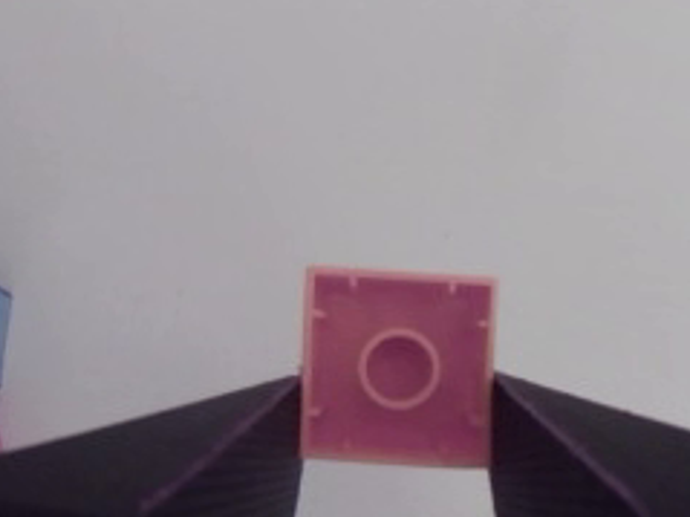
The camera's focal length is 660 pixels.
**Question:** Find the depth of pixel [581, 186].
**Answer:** 8.4 inches.

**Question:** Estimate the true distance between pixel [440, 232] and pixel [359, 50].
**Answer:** 2.9 inches.

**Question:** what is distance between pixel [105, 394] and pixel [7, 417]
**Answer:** 1.4 inches.

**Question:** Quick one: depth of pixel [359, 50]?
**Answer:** 9.0 inches.

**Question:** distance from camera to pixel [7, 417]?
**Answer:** 7.3 inches.

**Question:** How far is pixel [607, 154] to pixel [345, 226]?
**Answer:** 3.8 inches.

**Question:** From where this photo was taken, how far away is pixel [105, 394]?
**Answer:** 7.4 inches.

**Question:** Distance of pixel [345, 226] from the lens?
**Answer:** 8.1 inches.

